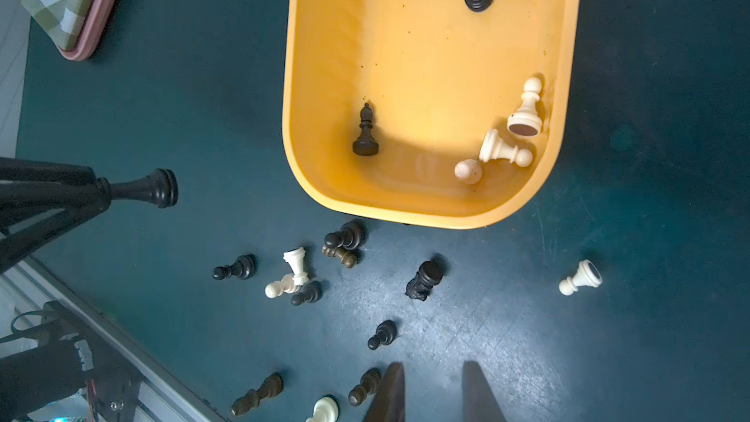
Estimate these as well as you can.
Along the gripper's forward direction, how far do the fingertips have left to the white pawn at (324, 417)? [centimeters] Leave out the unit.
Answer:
9.8
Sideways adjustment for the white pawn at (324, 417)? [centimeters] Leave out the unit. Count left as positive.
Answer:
+8.2
